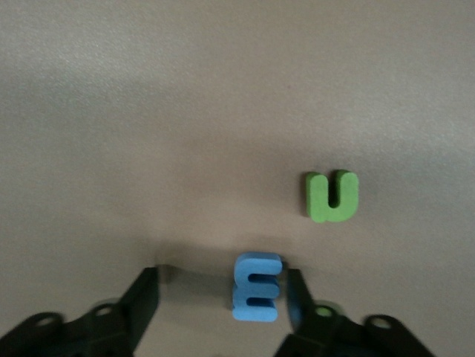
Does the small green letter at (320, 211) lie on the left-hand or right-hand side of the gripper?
Going by the photo, right.

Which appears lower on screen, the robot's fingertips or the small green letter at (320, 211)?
In the photo, the robot's fingertips appear lower than the small green letter at (320, 211).

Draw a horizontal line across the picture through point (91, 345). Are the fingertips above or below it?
The fingertips appear above point (91, 345) in the picture.

